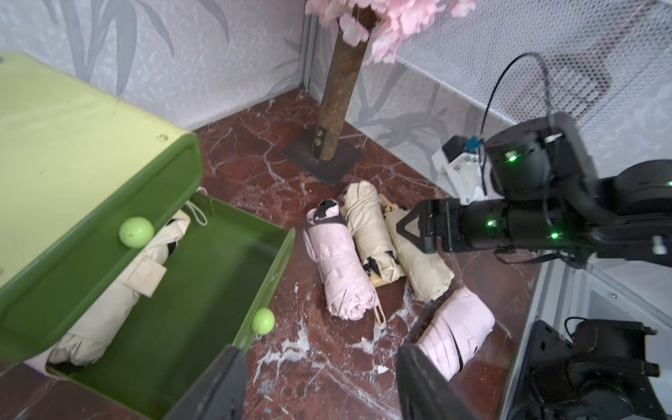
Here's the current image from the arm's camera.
[request] Is the distance from the camera to the stowed cream umbrella at (108,301) smaller than the distance from the camera to the open drawer at (190,321)?
[reply] yes
[request] Is the distance from the camera to the point at (61,376) smaller than the distance from the camera to the point at (539,354)?
[reply] yes
[request] Is the distance from the camera to the point at (299,245) smaller than the distance from the camera to the point at (34,197)?
[reply] no
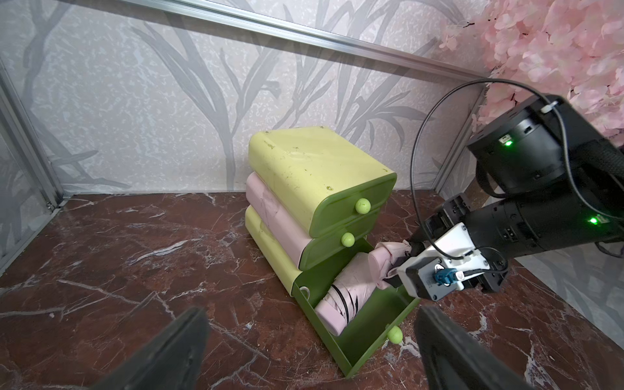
[request] Is the distance from the camera to the folded pink umbrella at (340,296) smaller than the distance from the camera to the point at (464,279)?
[reply] no
[request] Is the distance from the camera to the point at (78,276) smaller than the distance from the camera to the point at (137,51)?
[reply] yes
[request] Is the distance from the camera to the point at (477,224) smaller than the distance from the camera to the point at (404,121)?
[reply] yes
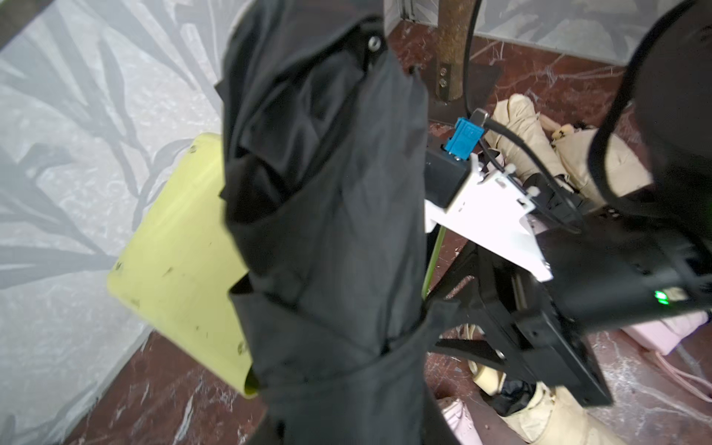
[request] Is the distance from the camera to the point at (545,361) smaller than the distance from the camera to the drawer chest at (180,250)?
[reply] yes
[request] Is the distance from the camera to the point at (634,239) smaller than the distance from the camera to the point at (479,15)?
[reply] yes
[request] Is the distance from the camera to the point at (430,26) smaller than the distance from the camera to the point at (630,236)?
[reply] no
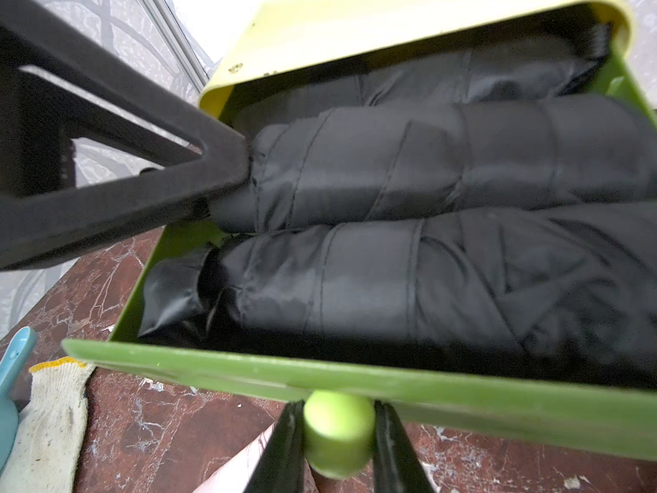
[request] Is the distance from the camera to the point at (267,209) smaller than the distance from the camera to the point at (435,278)?
[reply] no
[request] Is the distance from the camera to the knob at (337,435) smaller than the distance from the camera to the point at (464,80)?
[reply] yes
[request] Is the distance from the camera to the point at (550,147) smaller than the distance from the camera to the point at (270,485)?
[reply] no
